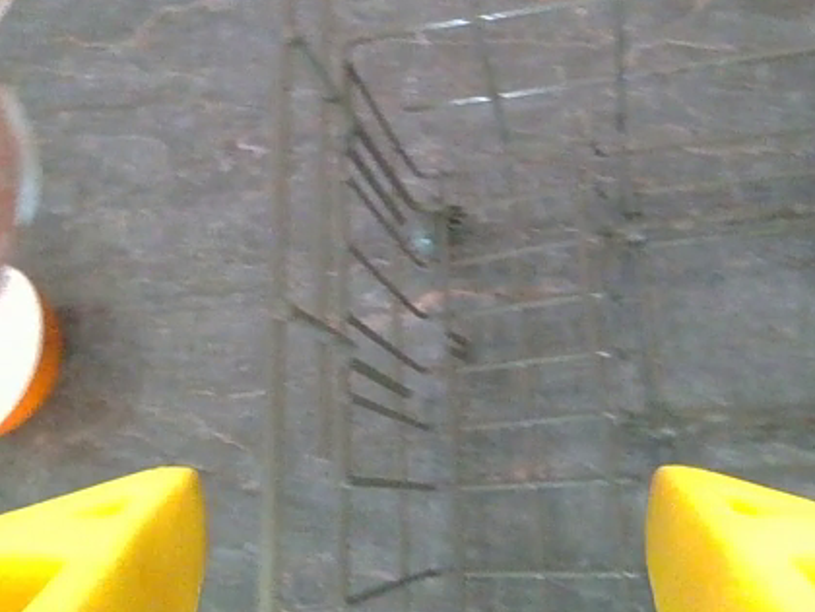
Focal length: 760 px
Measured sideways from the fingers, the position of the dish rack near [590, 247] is 4 inches right.
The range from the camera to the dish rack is 17 inches.
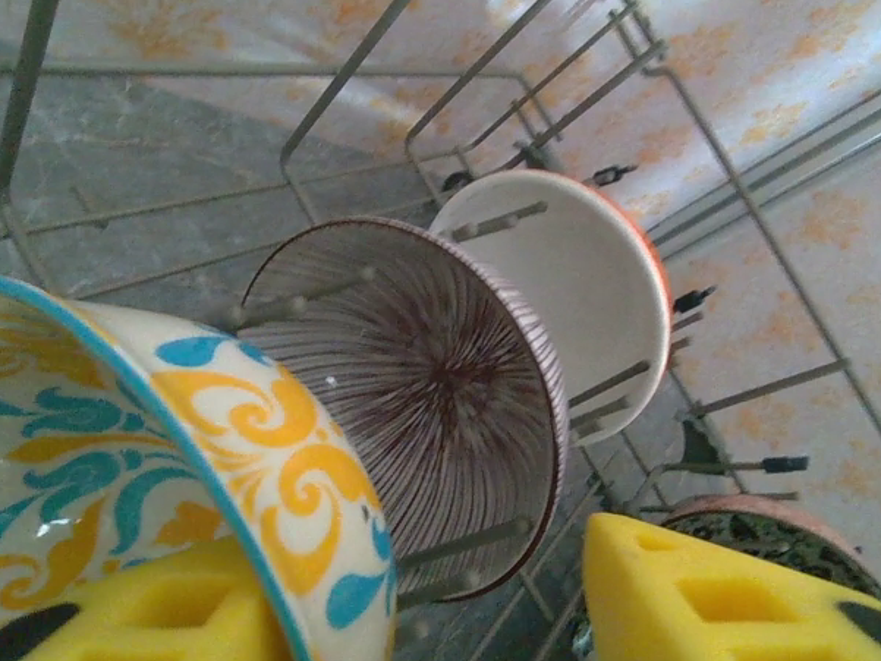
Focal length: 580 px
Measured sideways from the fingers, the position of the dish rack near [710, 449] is 6 inches right.
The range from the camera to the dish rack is 13 inches.
